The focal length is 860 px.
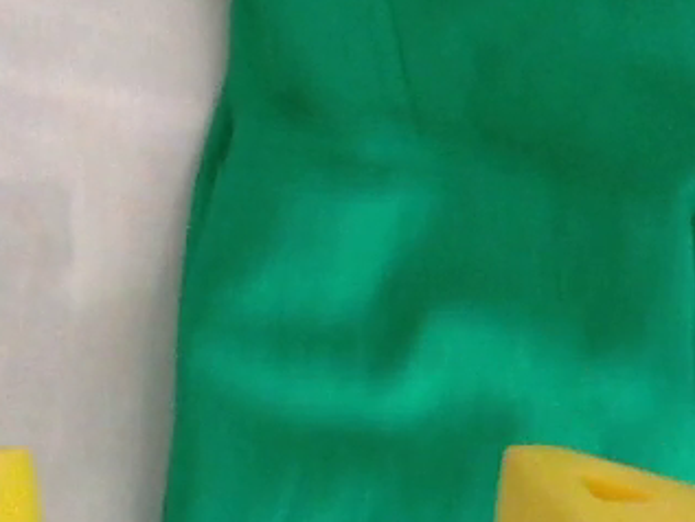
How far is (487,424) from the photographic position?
21.1cm

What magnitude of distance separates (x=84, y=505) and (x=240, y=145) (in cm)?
8.9

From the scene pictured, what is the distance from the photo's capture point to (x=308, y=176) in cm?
19.9

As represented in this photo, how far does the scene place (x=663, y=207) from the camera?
0.219m

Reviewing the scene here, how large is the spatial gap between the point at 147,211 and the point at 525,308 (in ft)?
0.296

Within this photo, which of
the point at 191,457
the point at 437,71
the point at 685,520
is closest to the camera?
the point at 685,520

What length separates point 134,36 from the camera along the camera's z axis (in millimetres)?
194

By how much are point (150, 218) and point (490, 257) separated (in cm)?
7.9

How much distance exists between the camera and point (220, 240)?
0.646 ft

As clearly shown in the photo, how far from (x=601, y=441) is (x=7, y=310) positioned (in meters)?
0.143

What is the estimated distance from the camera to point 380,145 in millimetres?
204

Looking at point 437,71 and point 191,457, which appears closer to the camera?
point 191,457

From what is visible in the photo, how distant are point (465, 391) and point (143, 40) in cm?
11.2

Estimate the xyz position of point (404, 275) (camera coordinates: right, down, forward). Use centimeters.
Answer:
(1.3, 0.3, 20.3)

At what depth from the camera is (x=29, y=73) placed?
186 millimetres

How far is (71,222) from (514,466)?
0.131m

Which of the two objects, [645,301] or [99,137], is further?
[645,301]

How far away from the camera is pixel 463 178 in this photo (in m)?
0.207

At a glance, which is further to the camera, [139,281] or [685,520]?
[139,281]

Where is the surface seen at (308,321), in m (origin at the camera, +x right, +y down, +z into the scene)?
(-0.009, 0.013, 0.199)

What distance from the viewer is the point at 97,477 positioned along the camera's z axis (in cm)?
19.5

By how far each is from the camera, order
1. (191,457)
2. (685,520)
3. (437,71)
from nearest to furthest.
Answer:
(685,520) < (191,457) < (437,71)

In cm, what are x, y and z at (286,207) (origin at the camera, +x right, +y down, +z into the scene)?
(-1.4, -1.3, 19.7)
